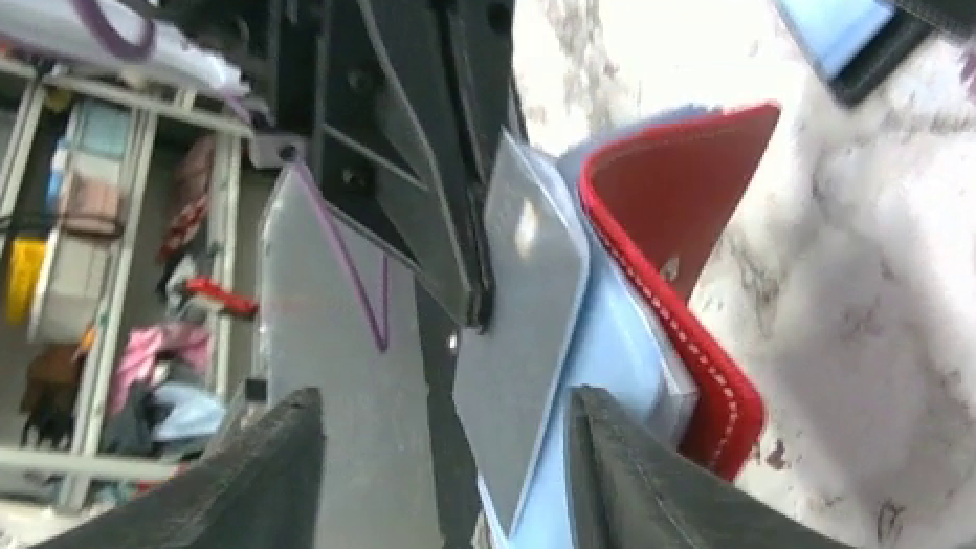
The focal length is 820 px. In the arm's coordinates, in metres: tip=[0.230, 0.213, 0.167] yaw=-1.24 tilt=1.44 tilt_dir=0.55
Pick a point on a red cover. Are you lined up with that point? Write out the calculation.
Red cover: pixel (664, 187)
Where the gripper would land if lowered straight down: (968, 489)
Offset right in the picture: about 0.006 m (as if seen from straight overhead; perspective puts the point's pixel left of the landing spot)
Offset up in the picture: about 0.060 m
Picture right, in the arm's axes = (cos(yaw), sin(yaw)) = (cos(-1.24), sin(-1.24)) = (0.325, -0.946)
Picture up, in the arm's axes = (-sin(yaw), cos(yaw)) = (0.946, 0.325)
Move = offset right * picture right + offset up * picture up = 0.006 * (0.325, -0.946) + 0.060 * (0.946, 0.325) = (0.059, 0.014) m
Target = tip + move = (0.230, 0.213) + (0.059, 0.014) = (0.289, 0.227) m
Distance to move = sqrt(0.059^2 + 0.014^2) = 0.061 m
Lined up (within 0.02 m)? 0.061 >= 0.02, so no
